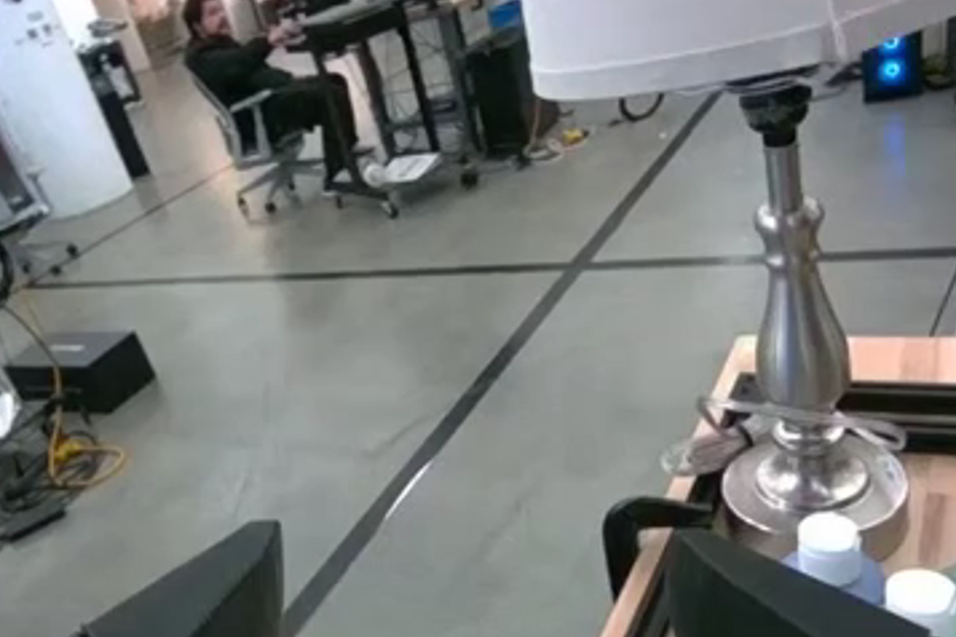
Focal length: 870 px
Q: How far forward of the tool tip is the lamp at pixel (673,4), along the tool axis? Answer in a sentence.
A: Measured along the approach axis, the fingertips are short of the lamp at pixel (673,4) by 33.8 centimeters.
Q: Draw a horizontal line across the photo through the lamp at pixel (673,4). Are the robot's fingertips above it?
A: No.
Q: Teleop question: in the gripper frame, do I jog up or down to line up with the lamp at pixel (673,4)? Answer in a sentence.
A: For pointing at the lamp at pixel (673,4), the required vertical shift in gripper coordinates is up.
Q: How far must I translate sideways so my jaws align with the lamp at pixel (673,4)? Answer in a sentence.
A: Compared with the fingertips, the lamp at pixel (673,4) sits off to the side by 11.4 centimeters right.
